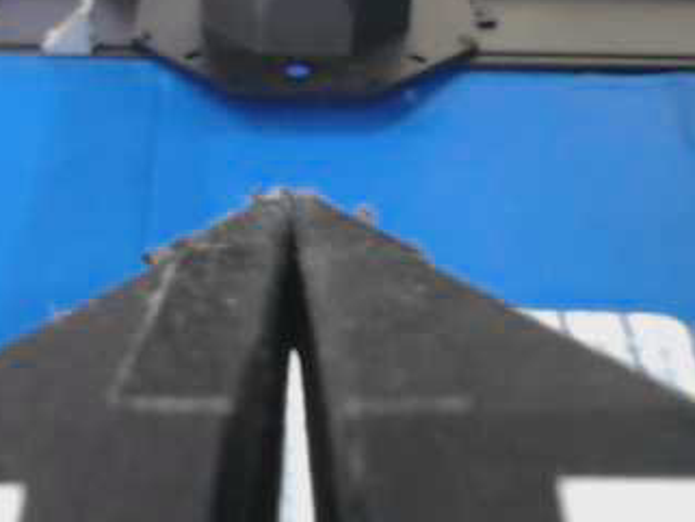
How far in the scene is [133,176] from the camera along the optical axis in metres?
0.684

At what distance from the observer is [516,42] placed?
826mm

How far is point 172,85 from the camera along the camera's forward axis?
763 millimetres

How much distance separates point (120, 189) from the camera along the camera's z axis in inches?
26.54

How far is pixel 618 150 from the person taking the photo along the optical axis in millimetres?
717

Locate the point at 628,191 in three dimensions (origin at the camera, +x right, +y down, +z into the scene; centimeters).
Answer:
(13.6, -3.4, 68.4)

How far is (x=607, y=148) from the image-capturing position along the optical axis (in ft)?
2.359

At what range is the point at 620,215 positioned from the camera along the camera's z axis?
2.191 ft

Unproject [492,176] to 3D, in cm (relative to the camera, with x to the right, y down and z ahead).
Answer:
(7.1, -4.1, 69.2)

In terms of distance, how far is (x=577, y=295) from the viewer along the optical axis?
0.614 meters

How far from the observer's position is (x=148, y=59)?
78.5cm

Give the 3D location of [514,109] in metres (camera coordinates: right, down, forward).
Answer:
(0.088, -0.081, 0.749)
